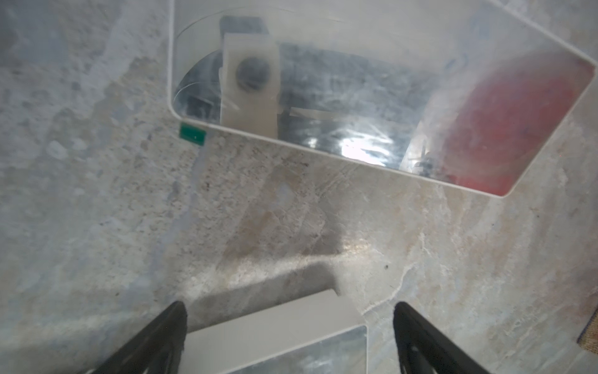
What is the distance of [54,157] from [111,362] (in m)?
0.069

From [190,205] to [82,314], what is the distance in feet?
0.217

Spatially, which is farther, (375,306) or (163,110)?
(375,306)

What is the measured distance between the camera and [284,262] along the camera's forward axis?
0.108 metres

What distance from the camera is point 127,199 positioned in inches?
3.29

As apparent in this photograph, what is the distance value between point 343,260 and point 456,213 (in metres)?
0.075

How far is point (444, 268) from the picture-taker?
0.451 ft

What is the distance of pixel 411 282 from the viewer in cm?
13.4

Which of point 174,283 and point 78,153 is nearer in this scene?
point 78,153

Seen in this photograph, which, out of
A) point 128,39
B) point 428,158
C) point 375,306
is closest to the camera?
point 128,39

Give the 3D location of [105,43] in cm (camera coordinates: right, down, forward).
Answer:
(-6.5, -4.5, 7.0)

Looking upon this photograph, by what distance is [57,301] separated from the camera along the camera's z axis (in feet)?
0.283

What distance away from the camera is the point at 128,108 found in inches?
3.00

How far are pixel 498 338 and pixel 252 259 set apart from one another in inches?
8.52

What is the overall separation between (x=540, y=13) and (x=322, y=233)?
0.150m

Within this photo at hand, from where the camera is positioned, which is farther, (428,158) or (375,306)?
(375,306)

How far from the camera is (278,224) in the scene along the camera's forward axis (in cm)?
10.2

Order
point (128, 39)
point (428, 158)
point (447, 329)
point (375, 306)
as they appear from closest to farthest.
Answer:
point (128, 39) < point (428, 158) < point (375, 306) < point (447, 329)

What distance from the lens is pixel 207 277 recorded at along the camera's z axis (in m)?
0.100

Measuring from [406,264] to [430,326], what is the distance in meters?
0.054

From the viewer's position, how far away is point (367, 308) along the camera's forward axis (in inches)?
5.12

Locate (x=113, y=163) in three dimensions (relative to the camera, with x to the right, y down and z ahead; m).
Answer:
(-0.071, -0.009, 0.079)

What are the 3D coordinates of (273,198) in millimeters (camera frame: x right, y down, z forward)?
(-12, 5, 98)
